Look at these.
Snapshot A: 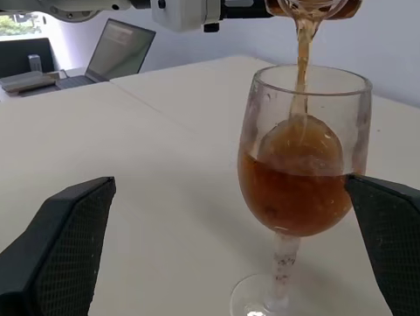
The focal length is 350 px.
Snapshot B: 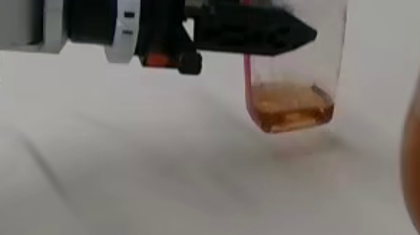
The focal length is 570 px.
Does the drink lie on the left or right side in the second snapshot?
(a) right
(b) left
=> a
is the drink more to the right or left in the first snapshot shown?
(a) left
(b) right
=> b
